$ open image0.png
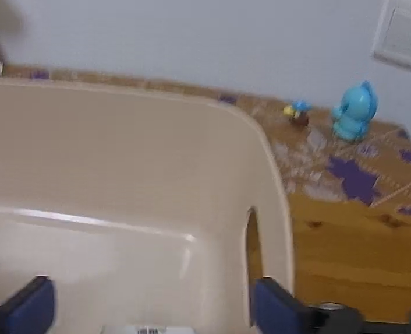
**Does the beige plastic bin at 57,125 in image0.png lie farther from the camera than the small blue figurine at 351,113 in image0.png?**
no

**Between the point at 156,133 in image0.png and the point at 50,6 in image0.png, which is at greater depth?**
the point at 50,6 in image0.png

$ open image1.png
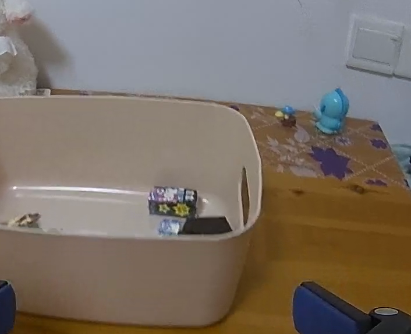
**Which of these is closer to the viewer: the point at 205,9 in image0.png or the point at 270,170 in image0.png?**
the point at 270,170 in image0.png

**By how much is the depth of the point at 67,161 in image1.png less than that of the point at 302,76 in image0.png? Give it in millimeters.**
85 mm

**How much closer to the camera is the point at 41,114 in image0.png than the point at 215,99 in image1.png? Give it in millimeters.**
429 mm

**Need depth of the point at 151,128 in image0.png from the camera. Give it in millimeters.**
approx. 290 mm

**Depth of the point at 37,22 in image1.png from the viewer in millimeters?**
approx. 652 mm

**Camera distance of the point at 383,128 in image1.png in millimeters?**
approx. 716 mm

